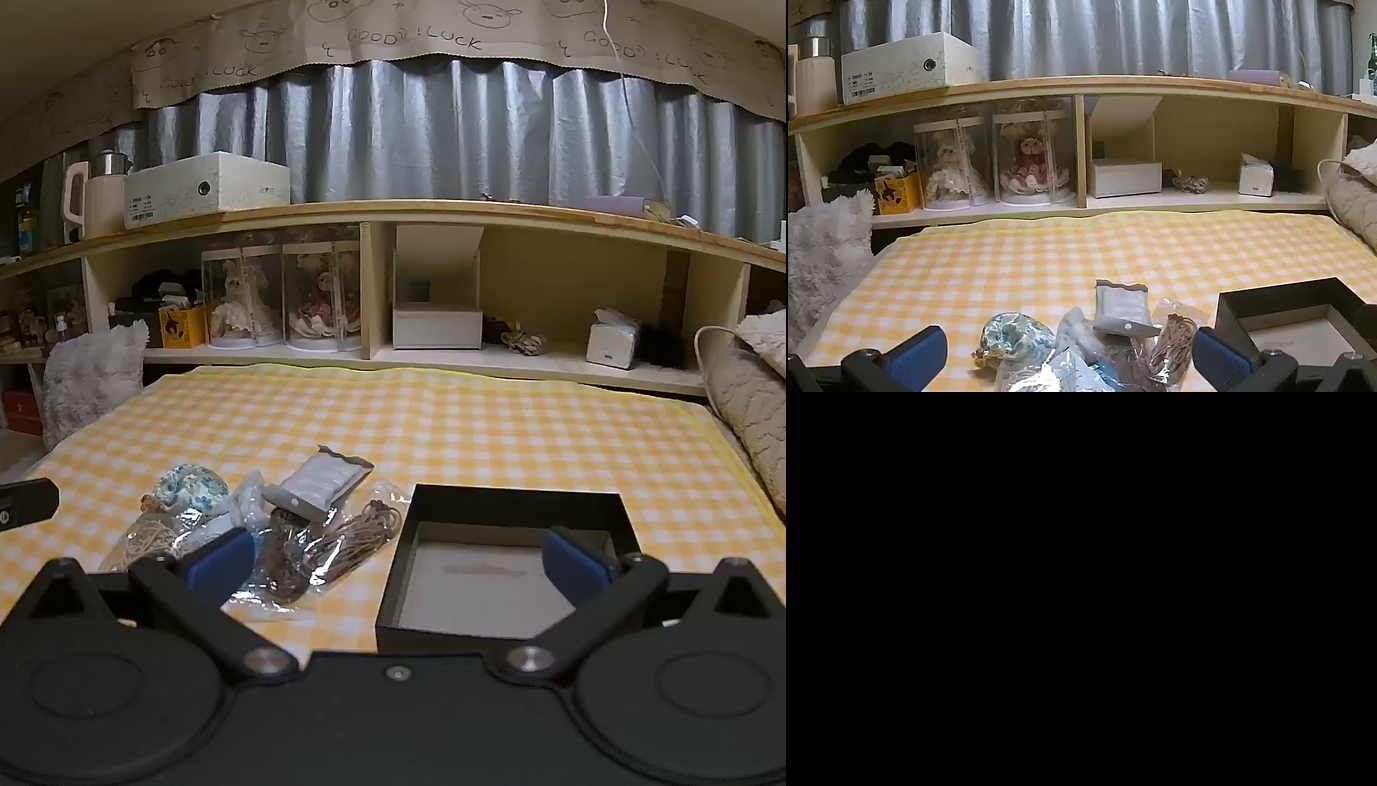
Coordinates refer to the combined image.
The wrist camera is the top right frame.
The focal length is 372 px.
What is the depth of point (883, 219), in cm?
81.9
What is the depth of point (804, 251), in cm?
67.6
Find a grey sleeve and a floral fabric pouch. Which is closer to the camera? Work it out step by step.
Grey sleeve: pixel (1122, 310), depth ~ 46.2 cm
Floral fabric pouch: pixel (1016, 338), depth ~ 40.5 cm
Compare the depths: 40.5 < 46.2
Closer to the camera: floral fabric pouch
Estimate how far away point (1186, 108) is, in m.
0.949
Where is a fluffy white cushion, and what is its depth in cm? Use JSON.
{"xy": [816, 257], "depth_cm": 67.4}
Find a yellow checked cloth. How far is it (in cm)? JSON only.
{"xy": [1021, 257], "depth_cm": 64.5}
